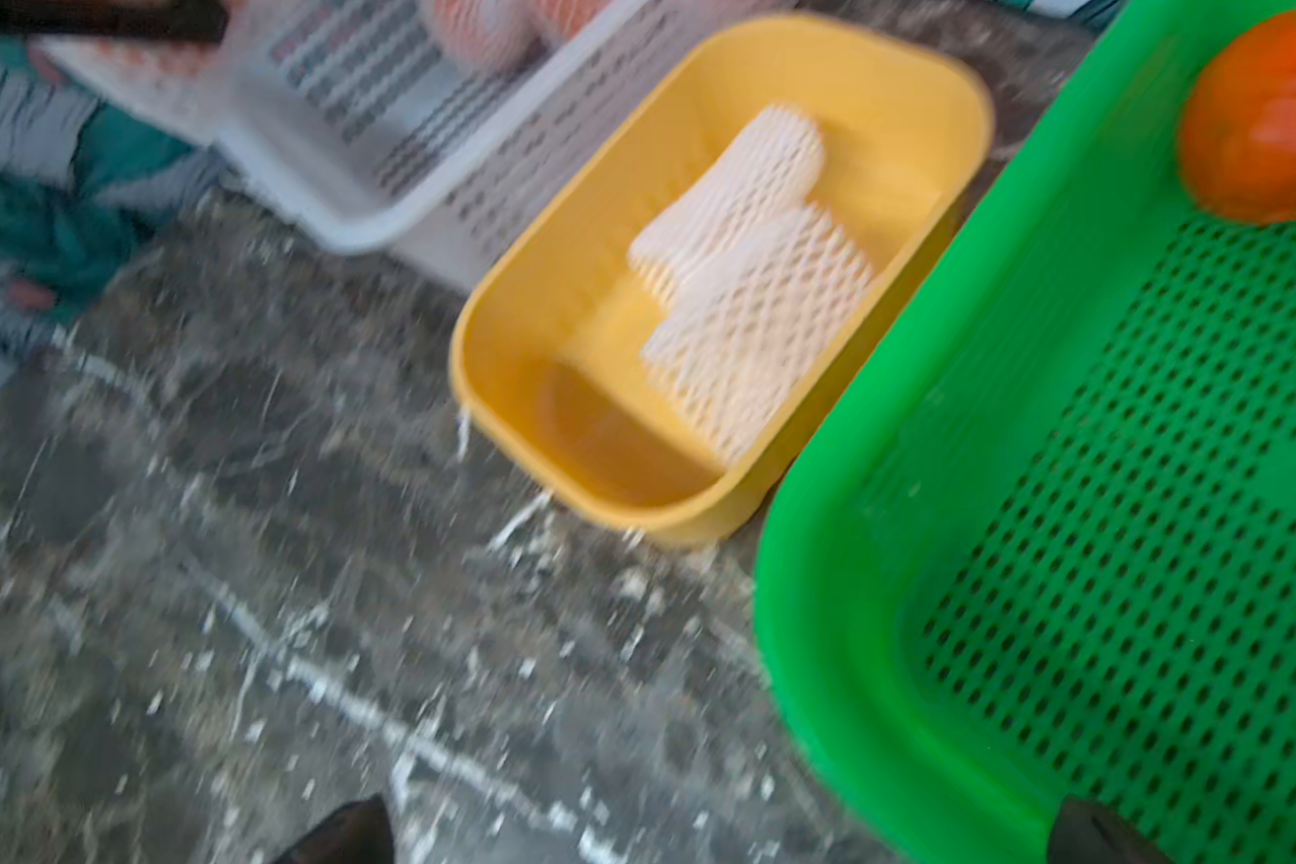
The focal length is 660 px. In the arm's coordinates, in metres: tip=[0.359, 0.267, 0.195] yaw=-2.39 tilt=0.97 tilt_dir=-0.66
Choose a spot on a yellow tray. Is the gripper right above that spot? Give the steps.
Yellow tray: at (561, 316)
Going straight down, the gripper lands at: (823, 833)
Error right in the picture ≈ -0.120 m
Error up in the picture ≈ 0.223 m
Picture right, in the arm's axes = (cos(yaw), sin(yaw)) = (cos(-2.39), sin(-2.39)) = (-0.731, -0.683)
Picture up, in the arm's axes = (-sin(yaw), cos(yaw)) = (0.683, -0.731)
Move = error right × picture right + error up × picture up = -0.120 × (-0.731, -0.683) + 0.223 × (0.683, -0.731) = (0.240, -0.081) m
New position = tip + move = (0.359, 0.267) + (0.240, -0.081) = (0.599, 0.186) m
Distance to move = √(0.240² + (-0.081)²) = 0.253 m
Lined up (within 0.02 m)? 0.253 ≥ 0.02, so no
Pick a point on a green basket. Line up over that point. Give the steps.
Green basket: at (1212, 566)
Going straight down, the gripper lands at: (823, 833)
Error right in the picture ≈ 0.151 m
Error up in the picture ≈ 0.084 m
Picture right, in the arm's axes = (cos(yaw), sin(yaw)) = (cos(-2.39), sin(-2.39)) = (-0.731, -0.683)
Picture up, in the arm's axes = (-sin(yaw), cos(yaw)) = (0.683, -0.731)
Move = error right × picture right + error up × picture up = 0.151 × (-0.731, -0.683) + 0.084 × (0.683, -0.731) = (-0.053, -0.165) m
New position = tip + move = (0.359, 0.267) + (-0.053, -0.165) = (0.306, 0.102) m
Distance to move = √((-0.053)² + (-0.165)²) = 0.173 m
Already lined up (within 0.02 m)? 0.173 ≥ 0.02, so no
